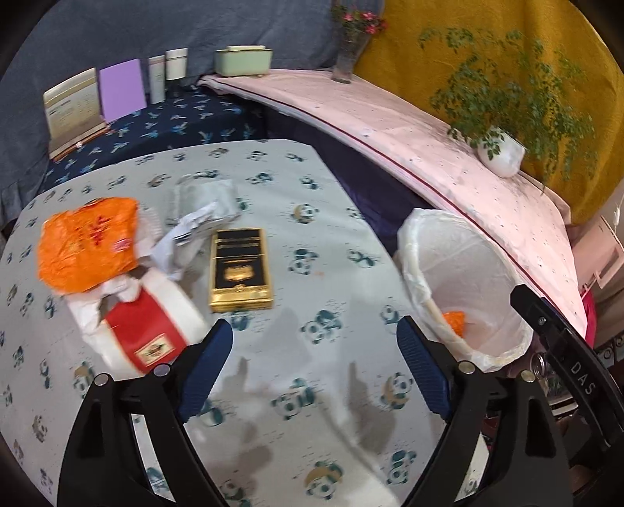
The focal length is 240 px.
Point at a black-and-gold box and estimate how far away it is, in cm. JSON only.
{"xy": [239, 261], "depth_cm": 22.2}
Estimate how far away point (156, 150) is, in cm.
47.1
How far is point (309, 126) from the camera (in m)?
0.638
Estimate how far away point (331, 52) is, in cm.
88.6
